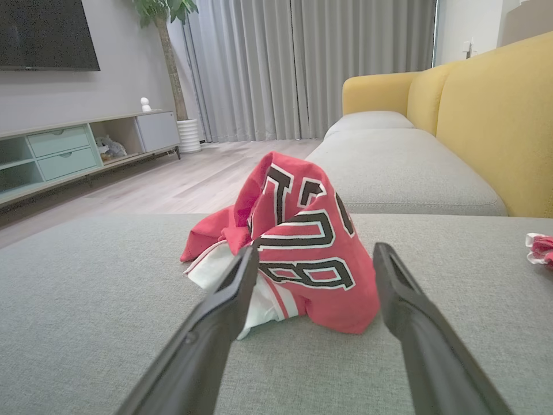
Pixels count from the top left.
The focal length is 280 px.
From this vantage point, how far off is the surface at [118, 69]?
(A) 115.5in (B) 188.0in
(A) 115.5in
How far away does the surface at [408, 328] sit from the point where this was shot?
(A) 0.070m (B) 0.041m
(A) 0.070m
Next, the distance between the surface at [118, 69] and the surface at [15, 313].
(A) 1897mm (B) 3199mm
(B) 3199mm
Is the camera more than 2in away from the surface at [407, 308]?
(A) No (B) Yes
(B) Yes
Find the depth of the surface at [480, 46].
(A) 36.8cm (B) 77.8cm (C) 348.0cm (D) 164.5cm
(D) 164.5cm
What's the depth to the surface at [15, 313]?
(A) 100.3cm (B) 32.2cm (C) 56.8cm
(B) 32.2cm
